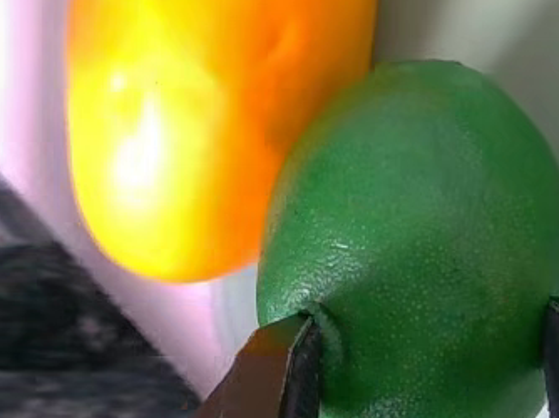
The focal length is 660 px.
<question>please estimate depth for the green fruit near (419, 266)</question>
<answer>87 millimeters, roughly.</answer>
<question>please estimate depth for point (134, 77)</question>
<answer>130 millimeters, roughly.</answer>
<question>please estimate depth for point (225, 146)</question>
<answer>130 millimeters, roughly.</answer>
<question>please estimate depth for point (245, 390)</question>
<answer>71 millimeters, roughly.</answer>
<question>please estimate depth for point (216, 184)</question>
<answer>134 millimeters, roughly.</answer>
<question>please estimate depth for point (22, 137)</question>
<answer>340 millimeters, roughly.</answer>
